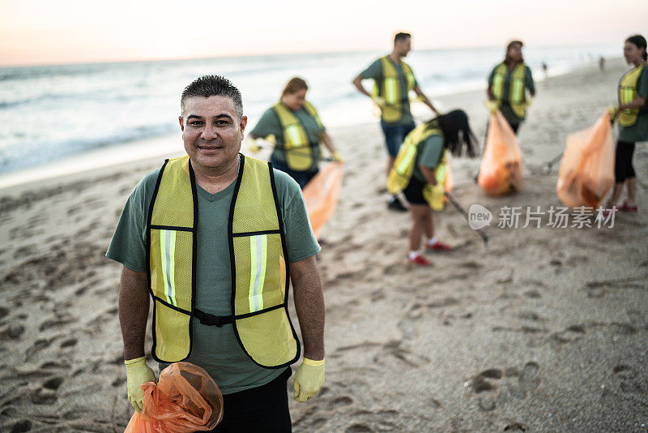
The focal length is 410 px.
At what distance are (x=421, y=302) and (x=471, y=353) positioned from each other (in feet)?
2.16

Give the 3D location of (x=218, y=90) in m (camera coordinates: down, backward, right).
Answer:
(-0.40, -1.31, -0.33)

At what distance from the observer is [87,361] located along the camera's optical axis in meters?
2.84

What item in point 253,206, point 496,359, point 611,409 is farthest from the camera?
point 496,359

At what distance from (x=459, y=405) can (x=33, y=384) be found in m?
2.62

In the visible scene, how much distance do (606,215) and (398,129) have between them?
7.45 feet

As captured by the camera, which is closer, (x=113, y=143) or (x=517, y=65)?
(x=517, y=65)

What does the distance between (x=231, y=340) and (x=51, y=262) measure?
374 centimetres

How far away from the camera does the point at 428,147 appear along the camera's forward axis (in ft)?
10.6

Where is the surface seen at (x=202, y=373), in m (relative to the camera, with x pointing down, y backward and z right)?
(0.52, -1.37, -0.40)

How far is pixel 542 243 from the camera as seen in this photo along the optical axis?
3.79 metres

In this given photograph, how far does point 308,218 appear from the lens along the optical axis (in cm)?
143

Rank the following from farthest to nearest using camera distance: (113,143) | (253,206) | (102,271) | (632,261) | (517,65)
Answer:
1. (113,143)
2. (517,65)
3. (102,271)
4. (632,261)
5. (253,206)

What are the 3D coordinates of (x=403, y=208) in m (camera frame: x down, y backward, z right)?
(-0.09, -4.86, 0.94)

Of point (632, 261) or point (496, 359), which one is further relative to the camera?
point (632, 261)

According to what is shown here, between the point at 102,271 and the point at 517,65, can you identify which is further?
the point at 517,65

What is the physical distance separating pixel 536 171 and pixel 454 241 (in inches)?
84.6

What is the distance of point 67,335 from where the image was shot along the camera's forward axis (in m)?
3.12

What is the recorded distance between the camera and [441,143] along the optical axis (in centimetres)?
322

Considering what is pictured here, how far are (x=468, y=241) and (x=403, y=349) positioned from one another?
1.69 m

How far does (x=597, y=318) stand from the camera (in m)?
2.74

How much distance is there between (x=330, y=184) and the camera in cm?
382

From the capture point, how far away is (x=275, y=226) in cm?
132
